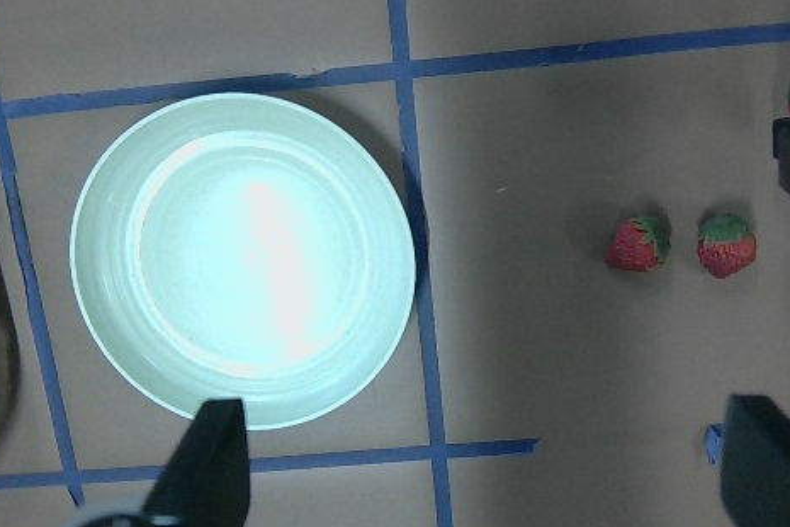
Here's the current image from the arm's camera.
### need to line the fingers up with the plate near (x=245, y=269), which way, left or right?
Left.

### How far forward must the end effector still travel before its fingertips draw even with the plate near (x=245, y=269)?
Roughly 300 mm.

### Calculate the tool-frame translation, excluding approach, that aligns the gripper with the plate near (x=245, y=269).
Left: 124 mm / down: 49 mm.

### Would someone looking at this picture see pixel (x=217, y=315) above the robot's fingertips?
Yes.

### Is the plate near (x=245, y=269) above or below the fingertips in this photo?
Above.

